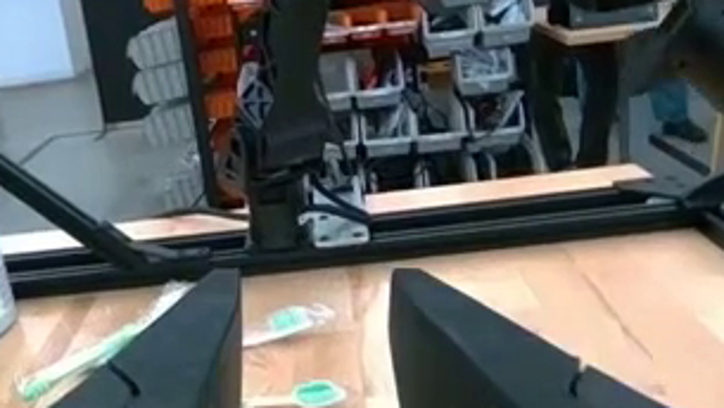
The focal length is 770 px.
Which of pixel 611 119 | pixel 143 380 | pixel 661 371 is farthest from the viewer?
pixel 611 119

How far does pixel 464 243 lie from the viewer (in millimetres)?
715

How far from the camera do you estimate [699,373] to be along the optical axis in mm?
516

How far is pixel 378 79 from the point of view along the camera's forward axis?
2.301m

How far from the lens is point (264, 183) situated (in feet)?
2.277

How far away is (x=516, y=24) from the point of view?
2222mm

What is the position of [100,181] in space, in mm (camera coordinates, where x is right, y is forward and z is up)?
(-1315, 3713, 111)

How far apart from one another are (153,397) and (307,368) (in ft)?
1.621

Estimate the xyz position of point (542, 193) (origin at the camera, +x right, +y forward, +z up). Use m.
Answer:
(0.170, 0.786, 0.011)

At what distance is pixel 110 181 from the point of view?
3691mm

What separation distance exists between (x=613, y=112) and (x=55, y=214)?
252.3 centimetres

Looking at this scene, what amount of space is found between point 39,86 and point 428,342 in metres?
6.045

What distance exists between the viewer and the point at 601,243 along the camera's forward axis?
0.708 meters

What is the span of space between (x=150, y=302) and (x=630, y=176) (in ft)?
1.646

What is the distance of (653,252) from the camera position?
2.245ft

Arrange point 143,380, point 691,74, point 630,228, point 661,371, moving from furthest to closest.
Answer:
1. point 630,228
2. point 661,371
3. point 691,74
4. point 143,380

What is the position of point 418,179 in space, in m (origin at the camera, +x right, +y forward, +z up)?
(0.161, 2.395, 0.077)

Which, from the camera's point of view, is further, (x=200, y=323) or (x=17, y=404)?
(x=17, y=404)

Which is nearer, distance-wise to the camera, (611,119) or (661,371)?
(661,371)

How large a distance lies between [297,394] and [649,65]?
30.4 centimetres

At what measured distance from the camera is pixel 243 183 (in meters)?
0.696

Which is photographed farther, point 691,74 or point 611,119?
point 611,119

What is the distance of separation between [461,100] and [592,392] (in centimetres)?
229.0
